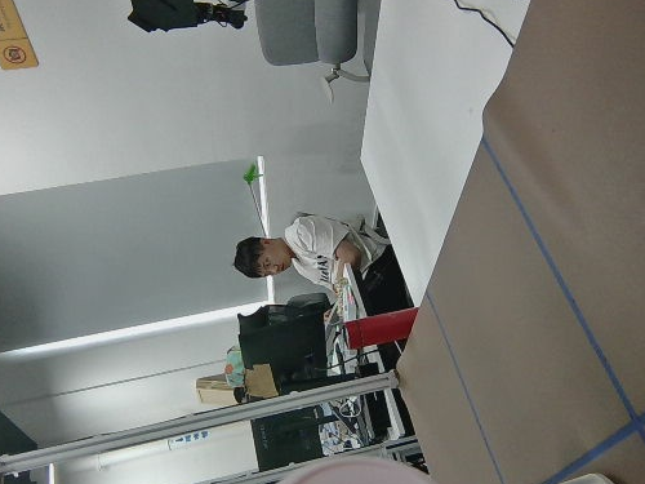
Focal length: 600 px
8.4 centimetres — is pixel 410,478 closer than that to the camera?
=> No
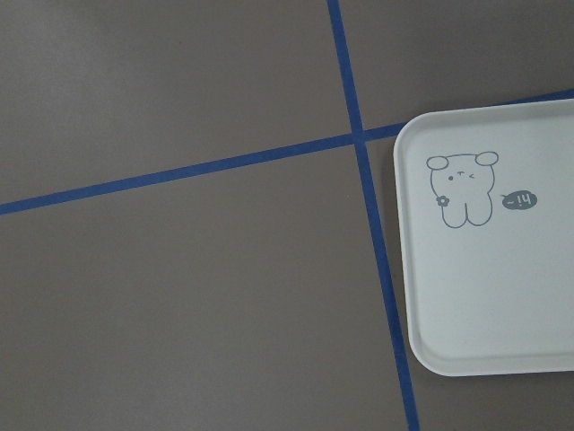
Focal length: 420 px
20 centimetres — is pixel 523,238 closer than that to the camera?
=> No
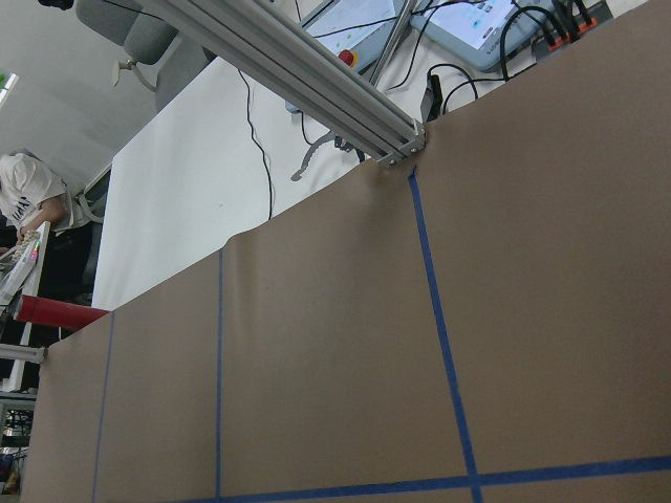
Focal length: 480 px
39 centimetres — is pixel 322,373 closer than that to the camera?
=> No
